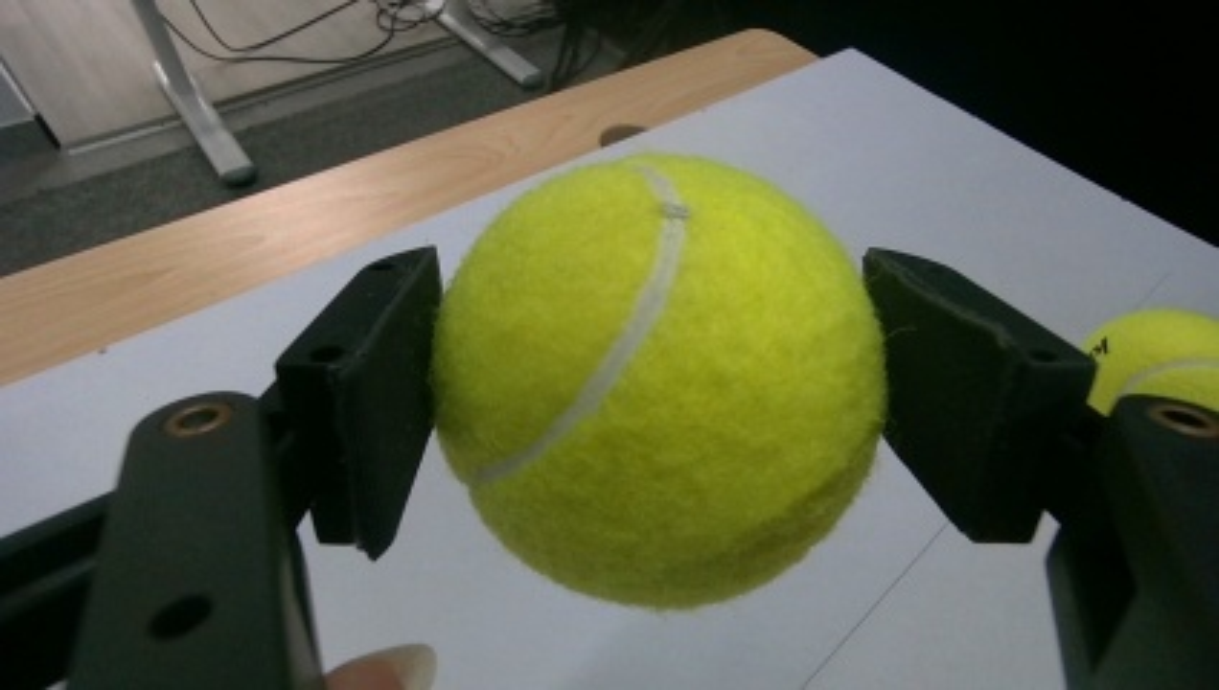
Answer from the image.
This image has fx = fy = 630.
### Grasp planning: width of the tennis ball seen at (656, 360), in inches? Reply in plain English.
The breadth of the tennis ball seen at (656, 360) is about 2.2 in.

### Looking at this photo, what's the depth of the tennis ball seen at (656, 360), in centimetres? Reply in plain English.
The tennis ball seen at (656, 360) appears at a camera distance of 6.2 cm.

